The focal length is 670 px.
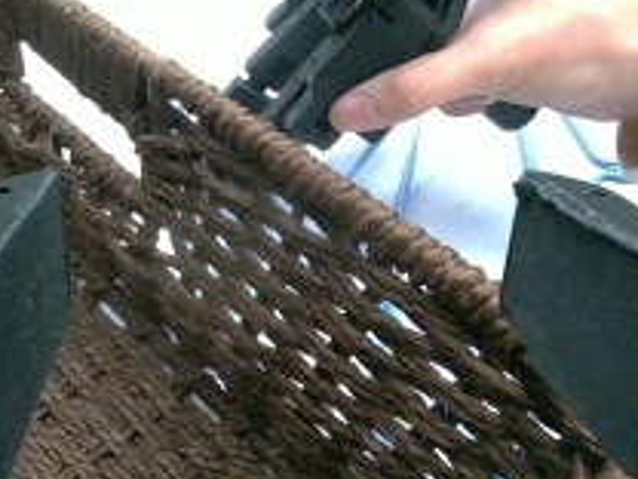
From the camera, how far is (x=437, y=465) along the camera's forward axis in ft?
0.532

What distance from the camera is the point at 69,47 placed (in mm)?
202

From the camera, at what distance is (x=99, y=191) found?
0.738ft

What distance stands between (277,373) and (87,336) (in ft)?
0.294

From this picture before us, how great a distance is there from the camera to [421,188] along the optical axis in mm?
344

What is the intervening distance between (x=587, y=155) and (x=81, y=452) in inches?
12.27

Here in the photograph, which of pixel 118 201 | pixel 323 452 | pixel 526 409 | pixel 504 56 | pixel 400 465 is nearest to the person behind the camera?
pixel 526 409

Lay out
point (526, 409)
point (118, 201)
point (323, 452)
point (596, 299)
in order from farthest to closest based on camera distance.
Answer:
point (118, 201), point (323, 452), point (526, 409), point (596, 299)

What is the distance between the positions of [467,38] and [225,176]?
115mm

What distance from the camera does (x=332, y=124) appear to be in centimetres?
25.7

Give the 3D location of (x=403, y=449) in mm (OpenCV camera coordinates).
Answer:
(21, 53, 168)

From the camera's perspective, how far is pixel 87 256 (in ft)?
0.836

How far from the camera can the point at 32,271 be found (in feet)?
0.296

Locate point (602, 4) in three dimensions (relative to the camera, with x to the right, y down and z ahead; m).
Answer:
(0.098, -0.081, 0.247)

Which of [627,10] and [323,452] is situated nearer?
[323,452]

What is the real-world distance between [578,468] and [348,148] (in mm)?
247

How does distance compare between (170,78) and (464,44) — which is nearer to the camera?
(170,78)

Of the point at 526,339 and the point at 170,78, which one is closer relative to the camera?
the point at 526,339

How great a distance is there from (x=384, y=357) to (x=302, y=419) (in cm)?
4.6

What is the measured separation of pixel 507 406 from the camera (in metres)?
0.143

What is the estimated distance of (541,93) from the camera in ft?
0.846

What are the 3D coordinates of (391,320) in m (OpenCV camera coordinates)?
(0.016, 0.019, 0.156)

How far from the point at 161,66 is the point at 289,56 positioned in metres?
0.128
